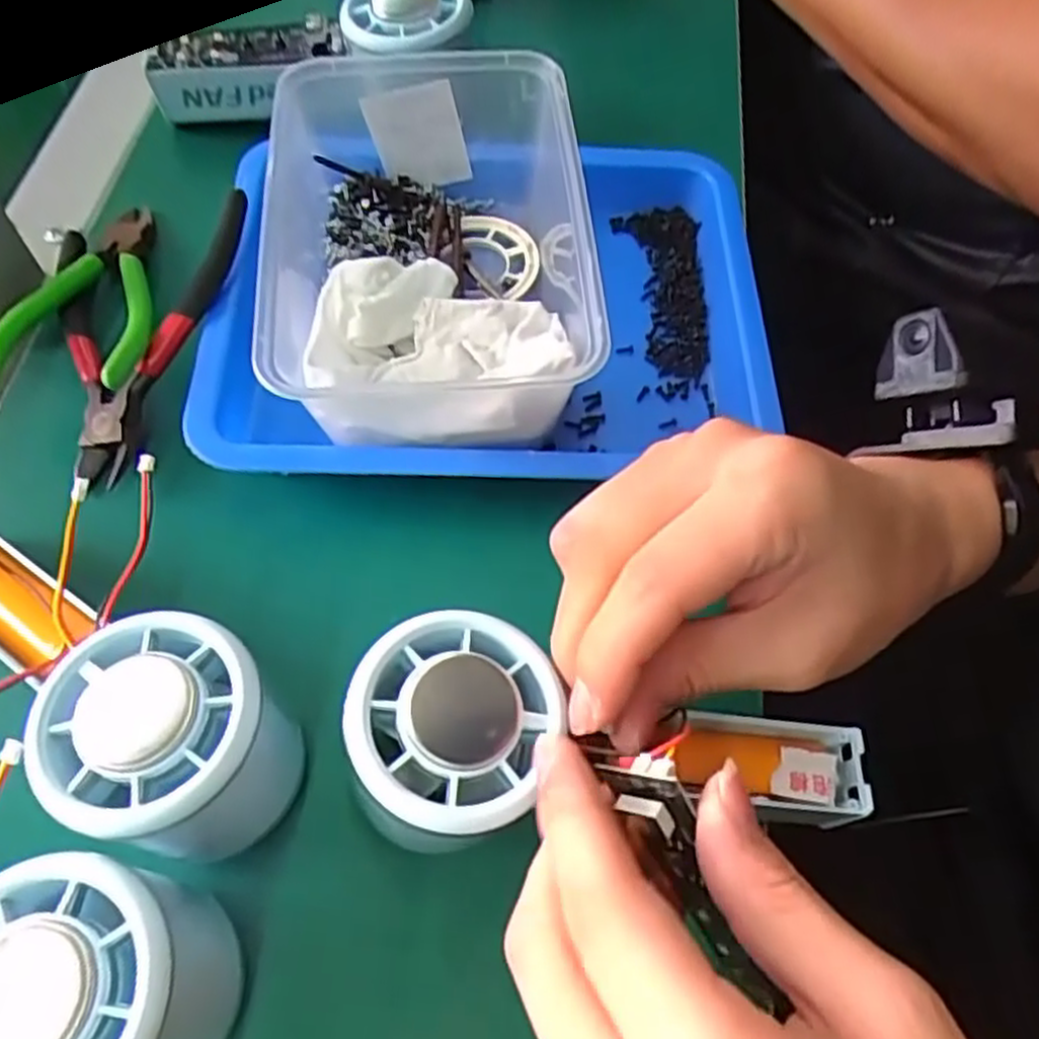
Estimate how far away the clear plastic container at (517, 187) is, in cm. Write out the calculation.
Edge pixels: (429, 52), (429, 444)
True size ≈ 15.2 cm
Apparent size = 444 - 52 = 392 px
Focal length ≈ 800 px
Depth = focal length · true size / apparent size = 800 · 15.2 / 392 = 31.0 cm
